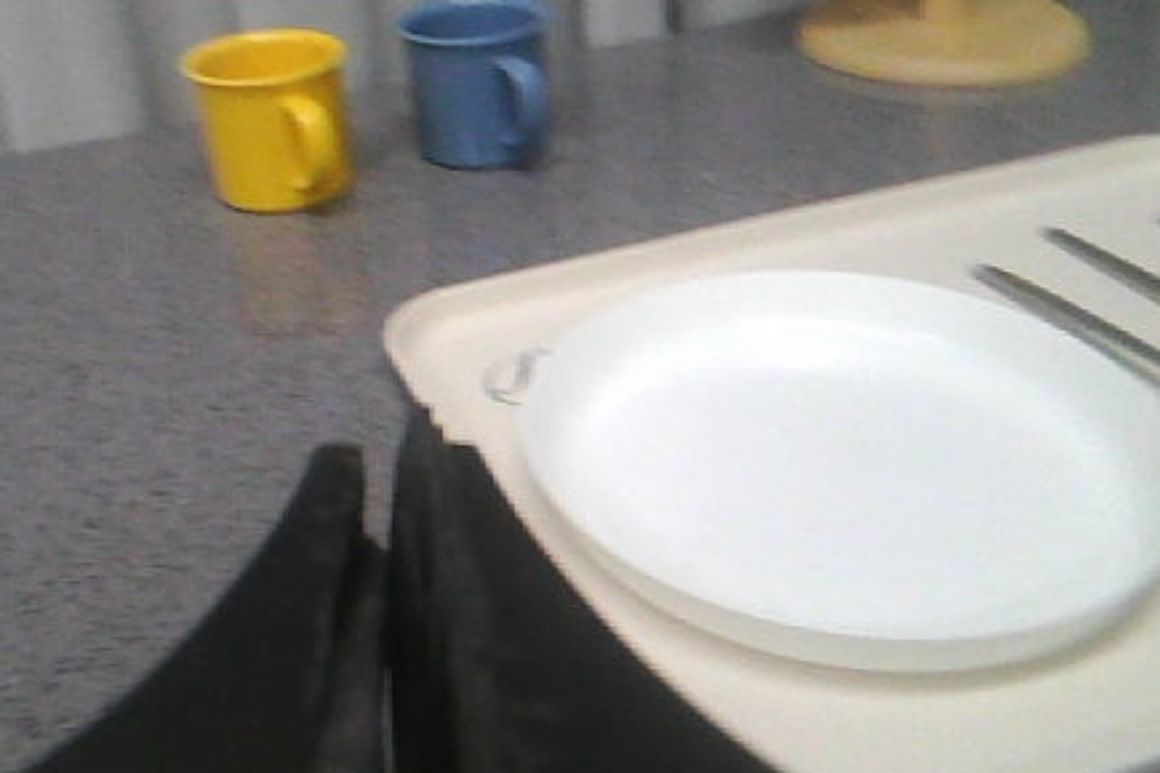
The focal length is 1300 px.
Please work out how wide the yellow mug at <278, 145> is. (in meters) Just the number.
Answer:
0.067
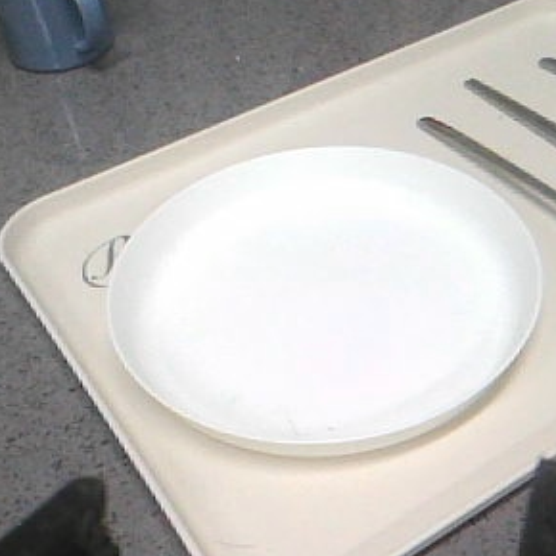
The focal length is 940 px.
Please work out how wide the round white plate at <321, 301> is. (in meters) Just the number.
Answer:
0.179
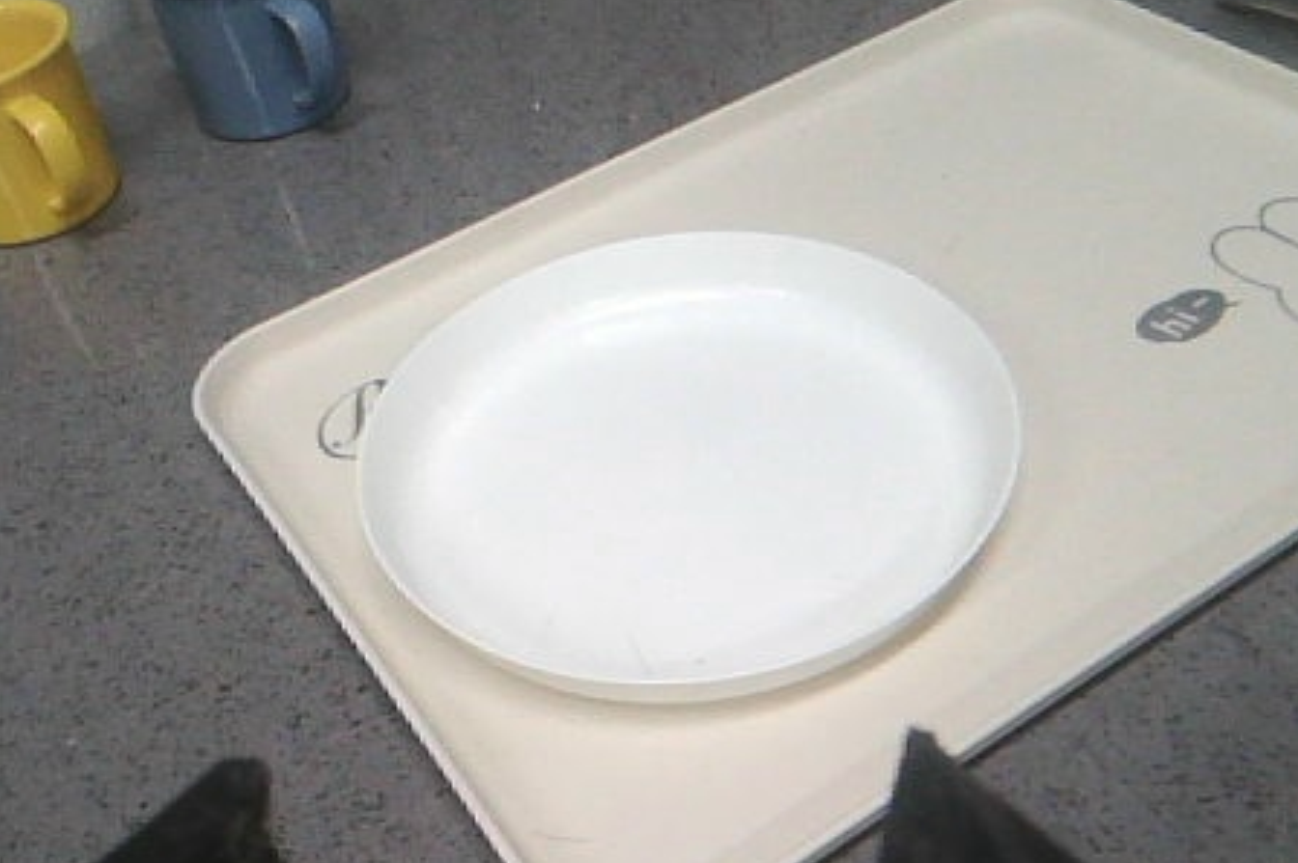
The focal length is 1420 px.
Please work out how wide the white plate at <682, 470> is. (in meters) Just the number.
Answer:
0.179
